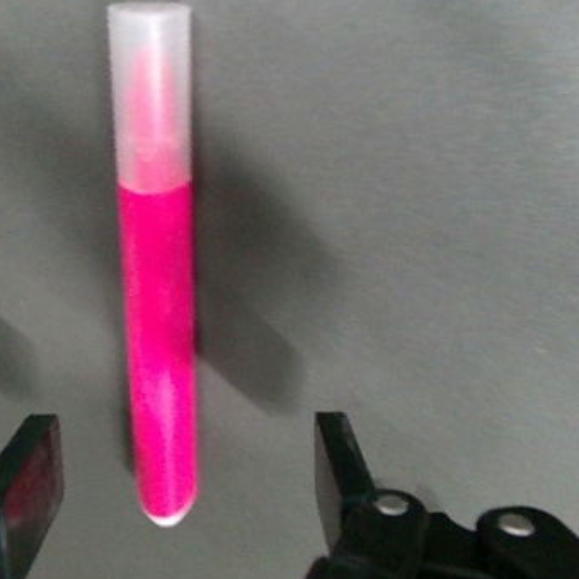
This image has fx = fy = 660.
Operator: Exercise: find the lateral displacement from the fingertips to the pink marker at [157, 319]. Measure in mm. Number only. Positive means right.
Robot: -6
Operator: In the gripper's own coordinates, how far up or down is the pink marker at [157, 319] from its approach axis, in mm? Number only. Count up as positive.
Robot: 41
